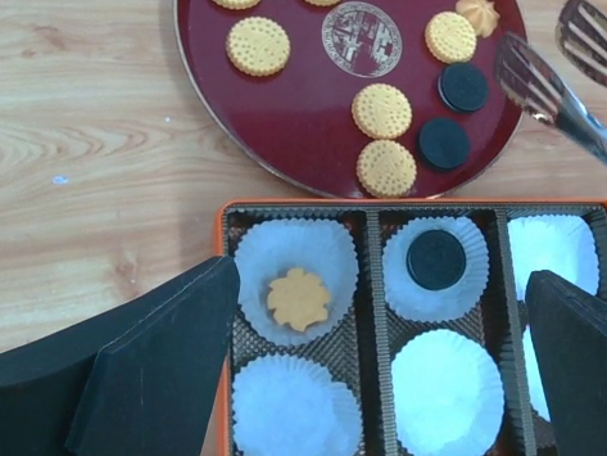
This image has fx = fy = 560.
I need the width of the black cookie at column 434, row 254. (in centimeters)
4.7 centimeters
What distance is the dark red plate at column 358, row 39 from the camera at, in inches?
18.4 inches
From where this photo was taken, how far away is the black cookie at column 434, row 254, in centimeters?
43.2 centimeters
